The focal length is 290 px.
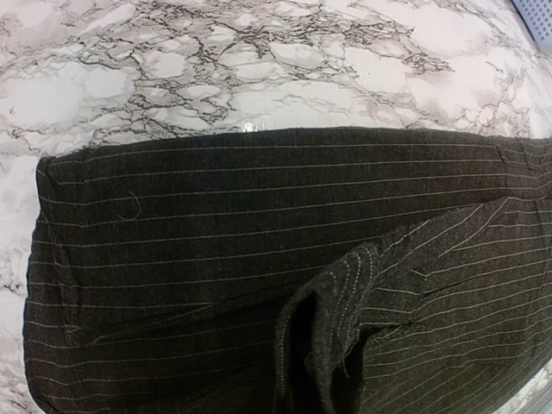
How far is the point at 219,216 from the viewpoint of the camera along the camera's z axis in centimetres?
15.1

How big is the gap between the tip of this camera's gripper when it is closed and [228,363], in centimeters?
6.6

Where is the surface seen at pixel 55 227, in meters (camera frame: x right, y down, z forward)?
(-0.122, 0.008, 0.124)

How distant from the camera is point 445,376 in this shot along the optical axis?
0.565ft

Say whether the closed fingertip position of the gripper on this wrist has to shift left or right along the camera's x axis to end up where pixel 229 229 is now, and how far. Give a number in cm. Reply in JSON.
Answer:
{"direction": "left", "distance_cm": 2.8}

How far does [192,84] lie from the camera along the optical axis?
0.168m

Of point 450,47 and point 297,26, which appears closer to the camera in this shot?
point 297,26

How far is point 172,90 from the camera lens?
0.165m

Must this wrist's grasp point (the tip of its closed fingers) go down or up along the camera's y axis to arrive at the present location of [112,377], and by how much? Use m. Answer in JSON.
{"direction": "down", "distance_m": 0.038}

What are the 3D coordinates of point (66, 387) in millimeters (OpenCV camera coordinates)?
(-123, 101, 115)

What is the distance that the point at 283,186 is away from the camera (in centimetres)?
16.2

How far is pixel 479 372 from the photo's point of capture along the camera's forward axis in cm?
17.9

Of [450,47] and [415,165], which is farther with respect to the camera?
[450,47]

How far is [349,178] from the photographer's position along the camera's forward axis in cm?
17.3

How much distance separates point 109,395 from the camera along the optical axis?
0.122 metres

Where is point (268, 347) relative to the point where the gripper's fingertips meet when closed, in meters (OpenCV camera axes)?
(-0.008, 0.021, 0.057)

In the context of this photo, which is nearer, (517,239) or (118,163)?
(118,163)

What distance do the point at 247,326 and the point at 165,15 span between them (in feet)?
0.716

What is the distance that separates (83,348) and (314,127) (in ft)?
0.634

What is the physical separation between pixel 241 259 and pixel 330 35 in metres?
0.180

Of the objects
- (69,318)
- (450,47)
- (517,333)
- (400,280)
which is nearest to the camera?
(69,318)

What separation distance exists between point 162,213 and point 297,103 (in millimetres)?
110

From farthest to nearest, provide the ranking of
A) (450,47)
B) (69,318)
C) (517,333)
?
(450,47) > (517,333) > (69,318)

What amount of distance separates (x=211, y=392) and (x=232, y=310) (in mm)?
51

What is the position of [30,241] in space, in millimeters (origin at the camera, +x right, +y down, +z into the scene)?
(-154, 17, 133)

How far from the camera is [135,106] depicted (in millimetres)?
158

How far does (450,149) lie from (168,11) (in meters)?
0.234
